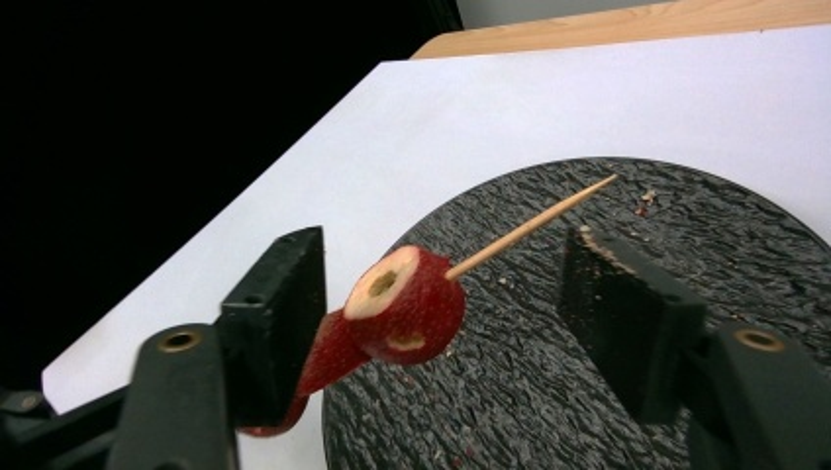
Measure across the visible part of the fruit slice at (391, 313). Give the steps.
Real span ≈ 3.0 cm
Edges: (350, 333), (457, 283)
Span in the image = sqrt((457 - 350)^2 + (333 - 283)^2) = 118 px
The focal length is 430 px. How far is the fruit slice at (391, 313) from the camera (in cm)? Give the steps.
Depth = focal length * real span / span in the image = 430 * 3.0 / 118 = 10.9 cm
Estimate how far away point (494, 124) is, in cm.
33.4
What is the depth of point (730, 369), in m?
0.063
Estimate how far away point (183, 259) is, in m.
0.447
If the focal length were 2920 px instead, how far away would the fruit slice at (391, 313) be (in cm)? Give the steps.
Depth = focal length * real span / span in the image = 2920 * 3.0 / 118 = 74.2 cm
